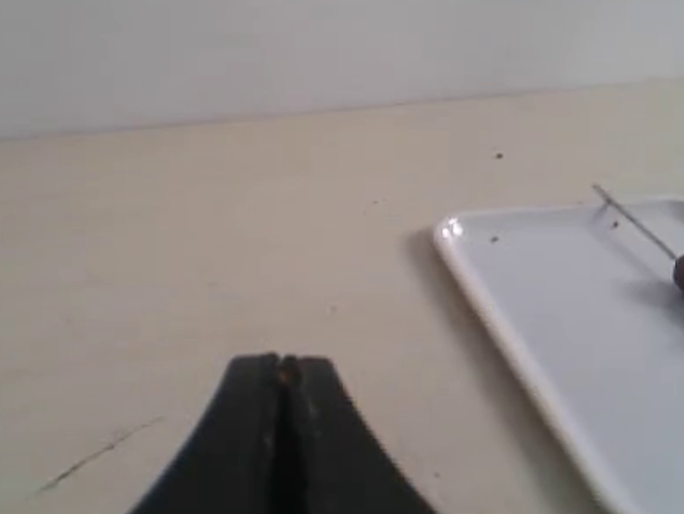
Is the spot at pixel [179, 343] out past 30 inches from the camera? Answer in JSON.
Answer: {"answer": false}
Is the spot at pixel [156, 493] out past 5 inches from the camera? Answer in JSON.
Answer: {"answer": false}
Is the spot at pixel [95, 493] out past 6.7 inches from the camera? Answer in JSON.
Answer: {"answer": true}
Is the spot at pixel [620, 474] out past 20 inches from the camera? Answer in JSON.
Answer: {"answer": false}
